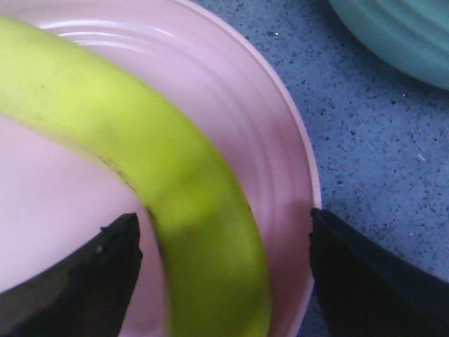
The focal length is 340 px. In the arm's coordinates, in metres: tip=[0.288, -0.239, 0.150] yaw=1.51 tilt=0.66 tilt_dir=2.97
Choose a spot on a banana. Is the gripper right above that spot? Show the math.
Banana: pixel (176, 176)
Going straight down, the gripper lands at: (223, 253)
Gap right in the image ≈ -0.017 m
Gap up in the image ≈ 0.024 m
Image right, in the arm's axes = (cos(yaw), sin(yaw)) = (cos(1.51), sin(1.51)) = (0.061, 0.998)
Image up, in the arm's axes = (-sin(yaw), cos(yaw)) = (-0.998, 0.061)
Move = gap right × image right + gap up × image up = -0.017 × (0.061, 0.998) + 0.024 × (-0.998, 0.061) = (-0.025, -0.016) m
Goal = tip + move = (0.288, -0.239) + (-0.025, -0.016) = (0.263, -0.255) m
Length of the move = √((-0.025)² + (-0.016)²) = 0.030 m
Lined up (within 0.02 m)? 0.030 ≥ 0.02, so no
